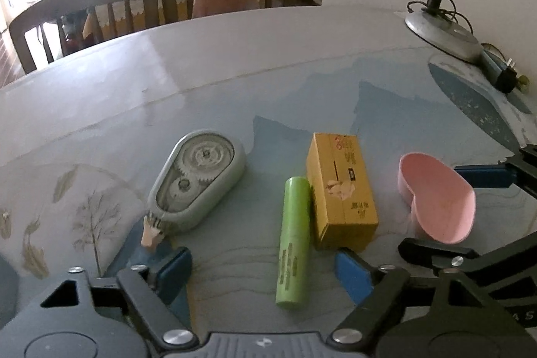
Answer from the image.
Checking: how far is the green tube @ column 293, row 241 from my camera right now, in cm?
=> It's 15.8 cm away.
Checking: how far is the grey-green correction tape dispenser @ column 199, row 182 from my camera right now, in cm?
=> It's 17.9 cm away.
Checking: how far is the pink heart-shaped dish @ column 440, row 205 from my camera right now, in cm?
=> It's 17.8 cm away.
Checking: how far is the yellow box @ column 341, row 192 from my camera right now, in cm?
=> It's 16.0 cm away.
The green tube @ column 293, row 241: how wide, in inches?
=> I'd estimate 0.7 in.
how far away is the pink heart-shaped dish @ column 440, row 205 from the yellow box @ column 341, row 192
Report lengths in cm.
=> 8.4 cm or so.
